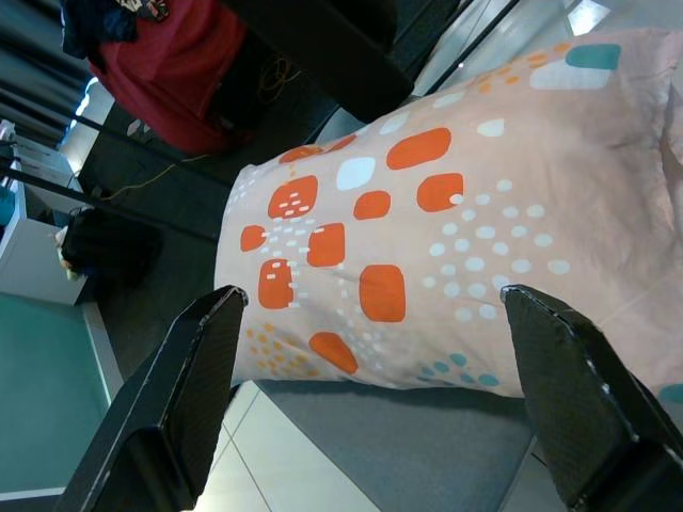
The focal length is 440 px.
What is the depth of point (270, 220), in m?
0.64
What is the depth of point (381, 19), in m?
0.75
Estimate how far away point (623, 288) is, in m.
0.35
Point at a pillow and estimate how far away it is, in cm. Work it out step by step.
Location: (374, 245)
Edge pixels: (449, 90), (449, 385)
Apparent span = 385 - 90 = 295 px
Actual span ≈ 35.5 cm
Depth = focal length × actual span / apparent span = 440 × 35.5 / 295 = 52.9 cm
